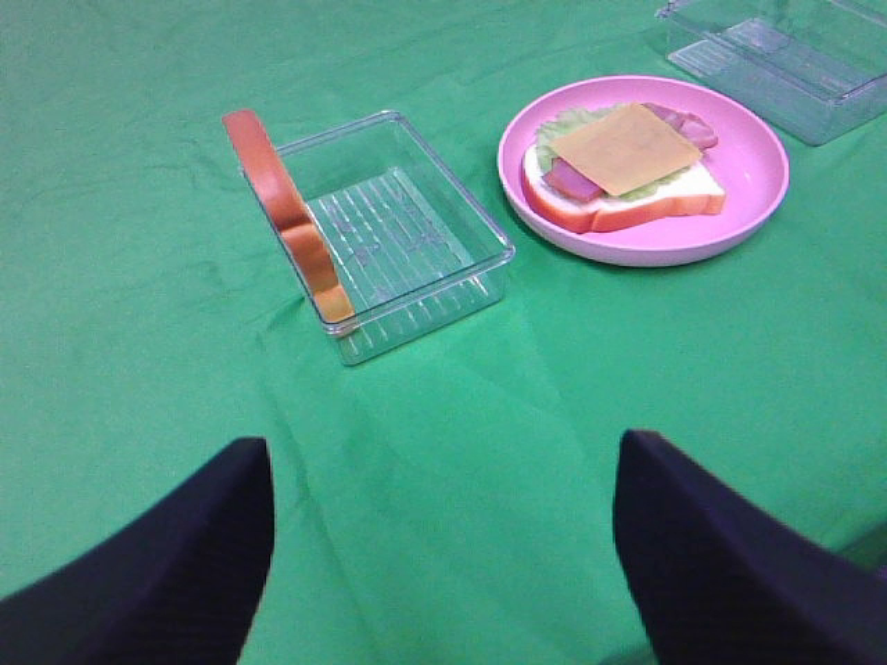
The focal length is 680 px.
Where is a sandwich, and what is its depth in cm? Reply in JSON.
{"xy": [617, 166], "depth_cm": 50.2}
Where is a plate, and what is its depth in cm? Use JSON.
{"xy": [746, 160], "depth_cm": 53.0}
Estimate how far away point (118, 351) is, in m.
0.47
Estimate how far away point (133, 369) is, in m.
0.46
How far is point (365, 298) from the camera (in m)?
0.48
